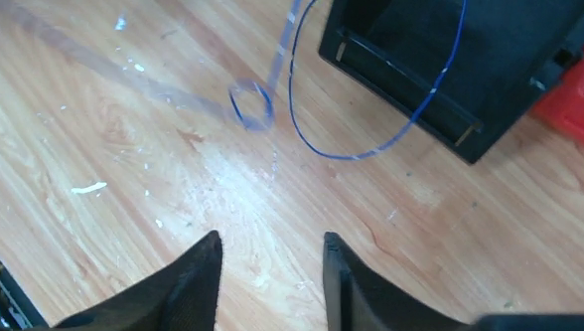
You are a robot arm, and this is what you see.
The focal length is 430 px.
How much is the distance from the surface at (408, 103) to the surface at (460, 221)?
[a] 250 mm
[b] 86 mm
[c] 147 mm
[b]
I need to know if the surface at (408, 103) is closer than 600 mm to the camera.
[a] No
[b] Yes
[b]
Tell me how far into the scene the surface at (279, 122) sits, measured from the camera.
[a] 199 mm
[b] 314 mm
[b]
How big is the depth gap between the surface at (24, 232) and the surface at (572, 121)?
[a] 71 mm
[b] 129 mm
[b]
Compute the depth of the surface at (89, 41) in camera coordinates.
[a] 546 mm
[b] 827 mm
[c] 1253 mm
[d] 360 mm
[d]
Can you tell how far the surface at (287, 80) is from the camera?
[a] 535 mm
[b] 314 mm
[b]
